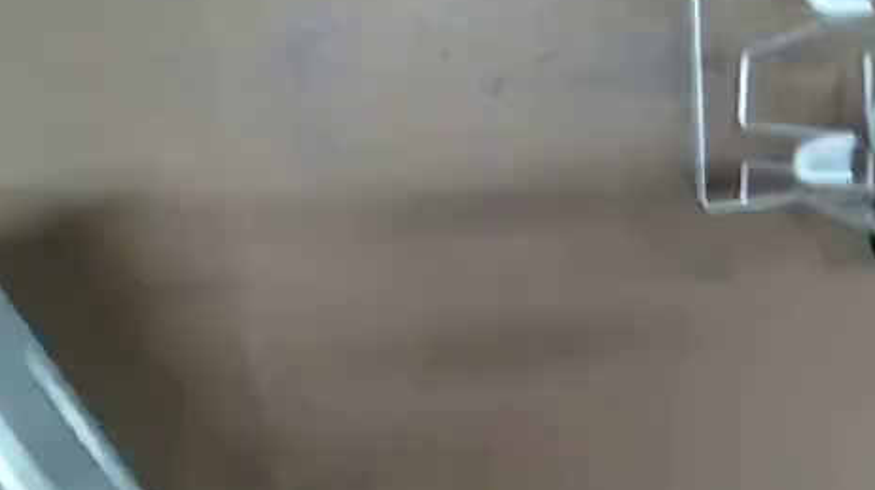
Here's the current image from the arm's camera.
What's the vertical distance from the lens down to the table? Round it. 49 centimetres
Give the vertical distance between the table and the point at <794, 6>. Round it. 0 centimetres
